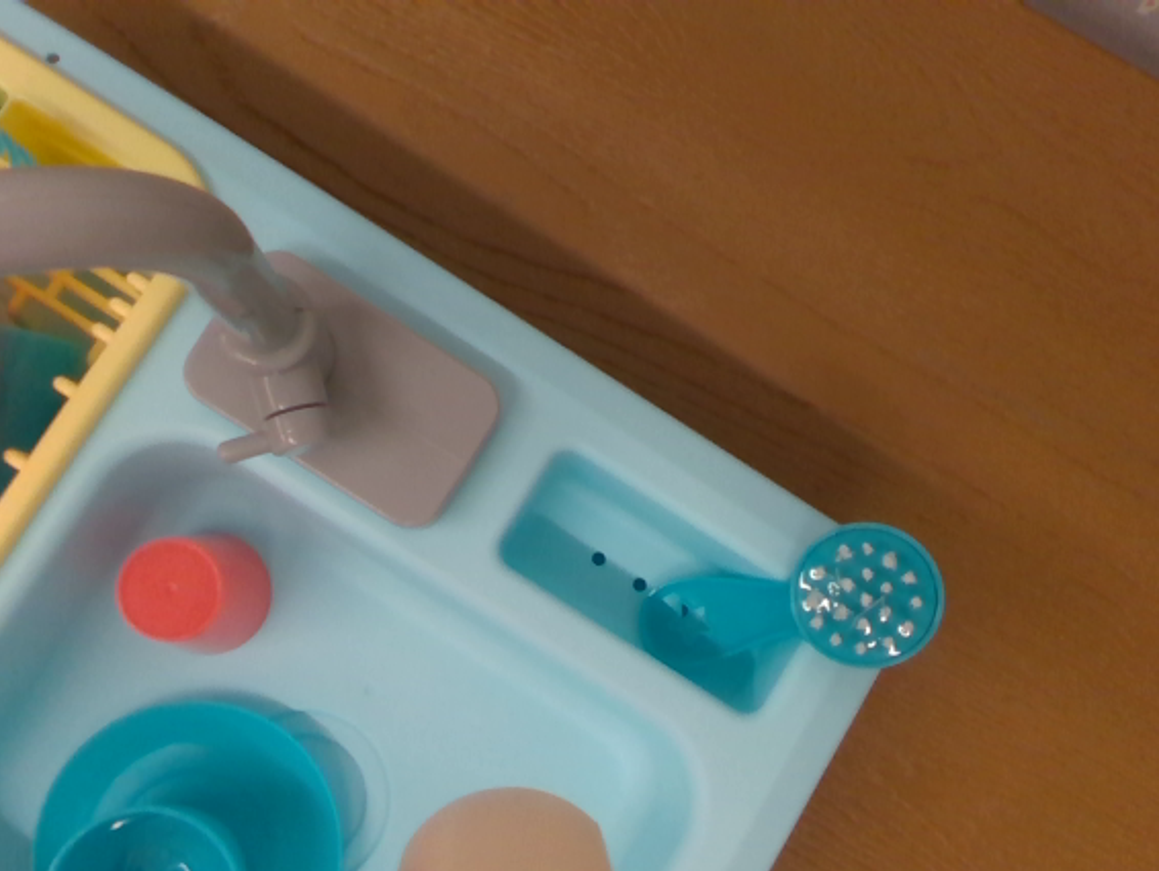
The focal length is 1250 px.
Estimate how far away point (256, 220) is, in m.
0.372
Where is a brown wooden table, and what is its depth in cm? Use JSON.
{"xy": [709, 185], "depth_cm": 48.2}
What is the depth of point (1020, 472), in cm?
47.9
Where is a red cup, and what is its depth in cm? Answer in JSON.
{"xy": [195, 591], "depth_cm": 37.2}
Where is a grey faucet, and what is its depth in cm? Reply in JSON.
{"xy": [269, 369], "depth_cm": 31.5}
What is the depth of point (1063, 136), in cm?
48.6
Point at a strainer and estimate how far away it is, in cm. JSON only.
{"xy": [863, 595], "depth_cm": 35.0}
